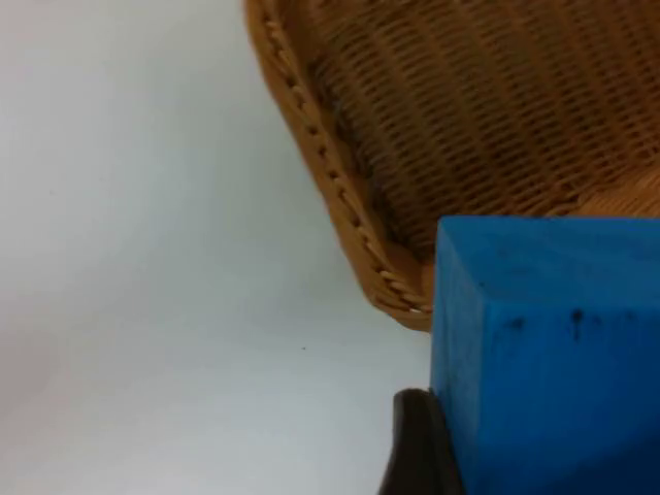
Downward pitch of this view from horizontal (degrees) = 80°
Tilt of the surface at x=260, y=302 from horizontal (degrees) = 0°
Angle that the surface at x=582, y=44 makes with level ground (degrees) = 2°
